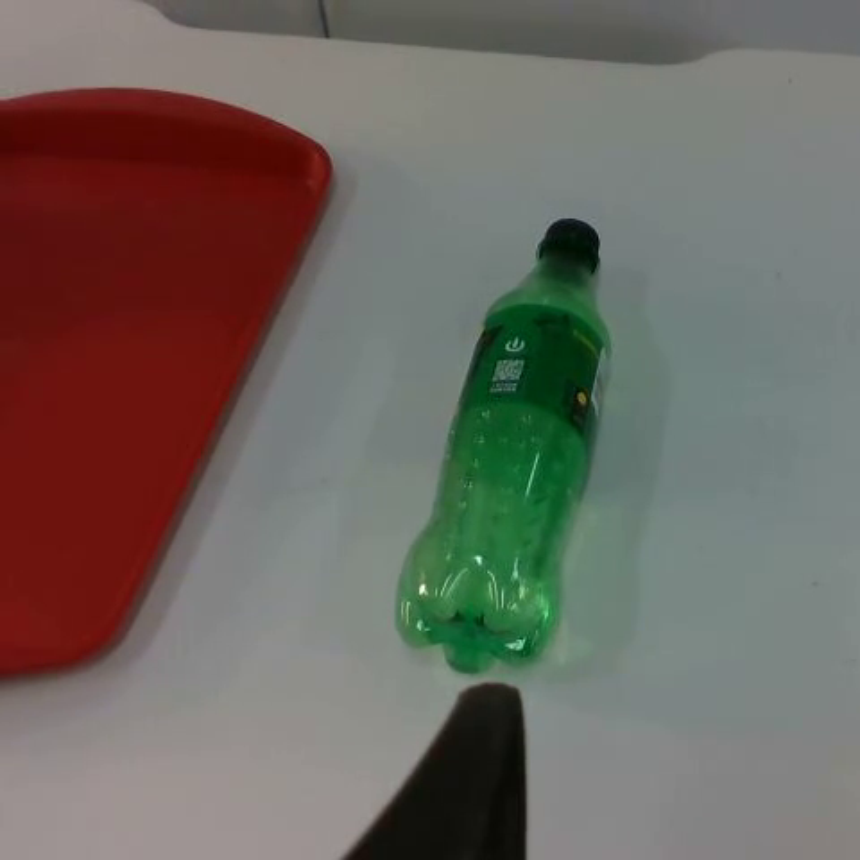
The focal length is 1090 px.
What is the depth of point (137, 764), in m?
0.414
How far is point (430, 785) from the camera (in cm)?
9.1
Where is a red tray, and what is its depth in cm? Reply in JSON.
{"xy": [162, 210], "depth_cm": 63.0}
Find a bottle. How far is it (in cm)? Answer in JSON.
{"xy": [479, 595], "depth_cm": 40.9}
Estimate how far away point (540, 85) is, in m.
0.716
